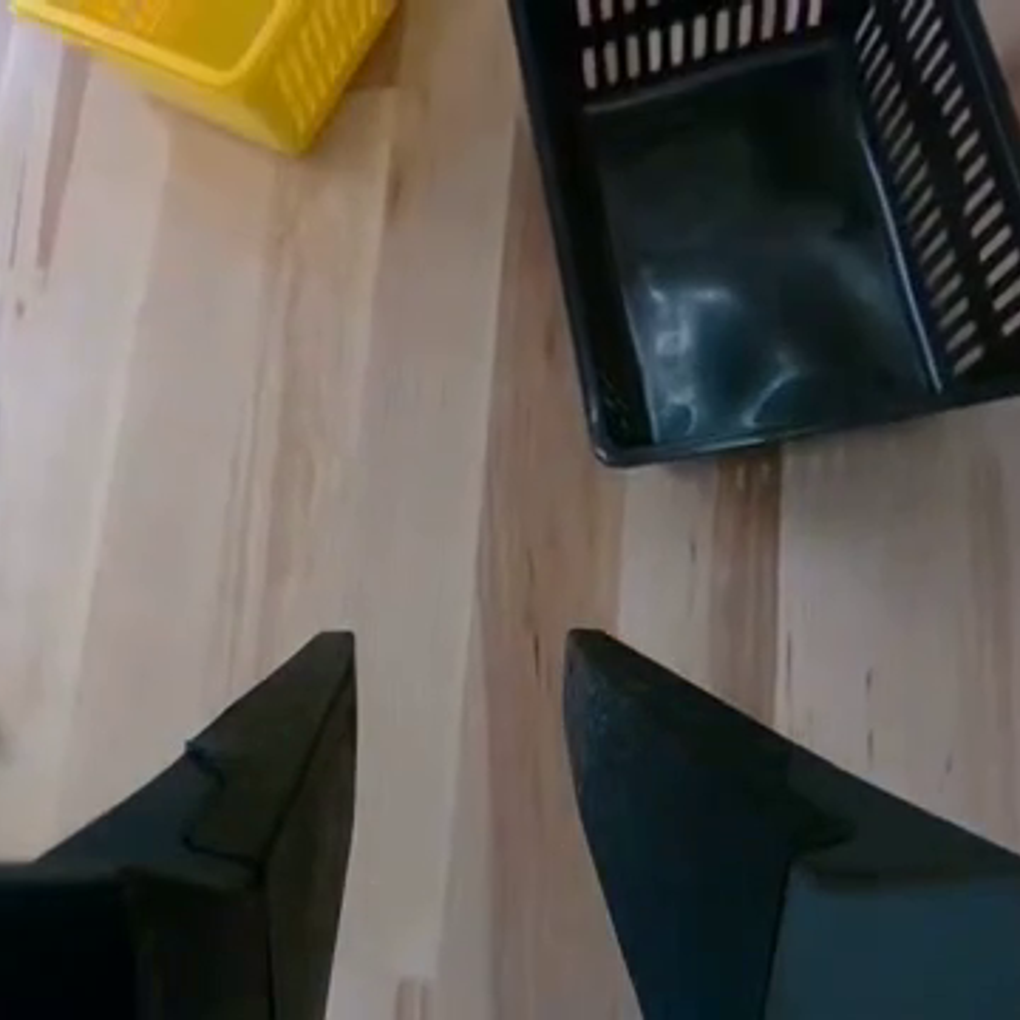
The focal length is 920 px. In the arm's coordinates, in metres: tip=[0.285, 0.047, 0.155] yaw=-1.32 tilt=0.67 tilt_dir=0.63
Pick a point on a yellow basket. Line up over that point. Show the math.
Yellow basket: at (250, 60)
Where the gripper would land: (590, 732)
Gap right in the picture ≈ -0.087 m
Gap up in the picture ≈ 0.205 m
Picture right, in the arm's axes = (cos(yaw), sin(yaw)) = (cos(-1.32), sin(-1.32)) = (0.248, -0.969)
Picture up, in the arm's axes = (-sin(yaw), cos(yaw)) = (0.969, 0.248)
Move = gap right * picture right + gap up * picture up = -0.087 * (0.248, -0.969) + 0.205 * (0.969, 0.248) = (0.177, 0.135) m
New position = tip + move = (0.285, 0.047) + (0.177, 0.135) = (0.462, 0.182) m
Distance to move = sqrt(0.177^2 + 0.135^2) = 0.223 m
Already lined up (within 0.02 m)? 0.223 >= 0.02, so no
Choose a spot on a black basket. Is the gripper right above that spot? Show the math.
Black basket: at (817, 281)
Where the gripper would land: (590, 732)
Gap right in the picture ≈ 0.077 m
Gap up in the picture ≈ 0.133 m
Picture right, in the arm's axes = (cos(yaw), sin(yaw)) = (cos(-1.32), sin(-1.32)) = (0.248, -0.969)
Picture up, in the arm's axes = (-sin(yaw), cos(yaw)) = (0.969, 0.248)
Move = gap right * picture right + gap up * picture up = 0.077 * (0.248, -0.969) + 0.133 * (0.969, 0.248) = (0.148, -0.042) m
New position = tip + move = (0.285, 0.047) + (0.148, -0.042) = (0.433, 0.005) m
Distance to move = sqrt(0.148^2 + (-0.042)^2) = 0.154 m
Lined up (within 0.02 m)? 0.154 >= 0.02, so no
